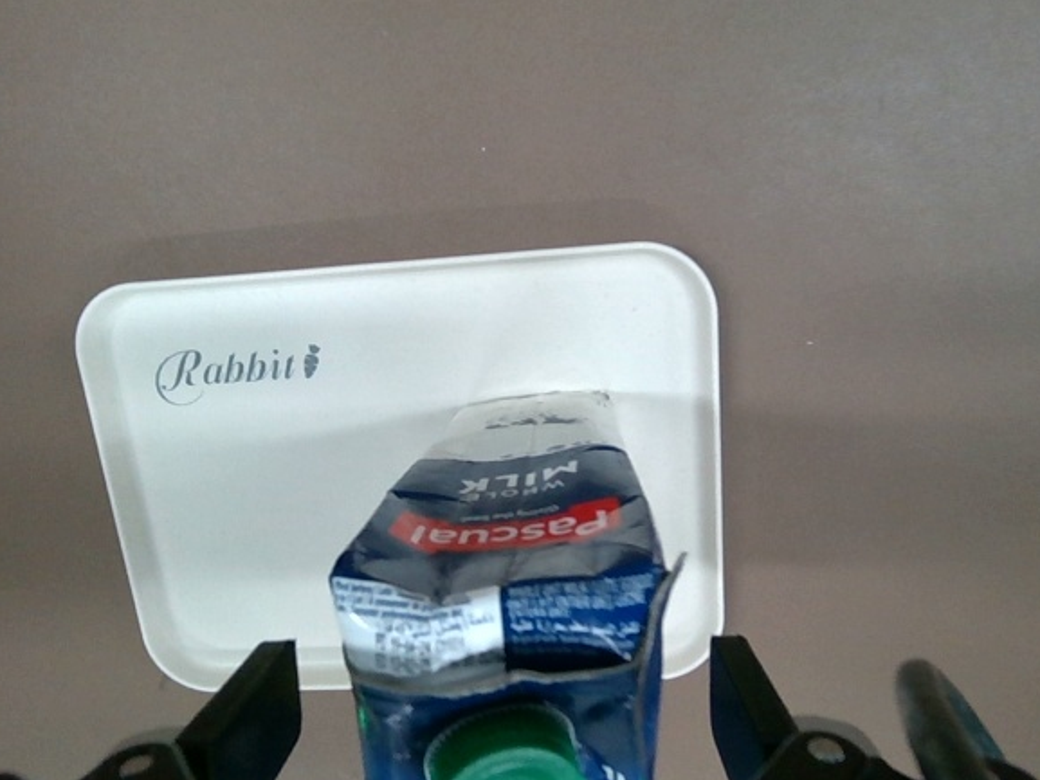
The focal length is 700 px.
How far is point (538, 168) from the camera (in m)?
0.31
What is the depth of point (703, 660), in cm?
35.5
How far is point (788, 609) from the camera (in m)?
0.35
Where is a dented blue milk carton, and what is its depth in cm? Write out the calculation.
Pixel: (500, 591)
Endpoints: (344, 642), (669, 587)
Span in pixels = √((669 - 344)² + (642 - 587)²) = 330 px
Real span ≈ 6.7 cm
Distance = focal length × real span / span in pixels = 700 × 6.7 / 330 = 14.2 cm
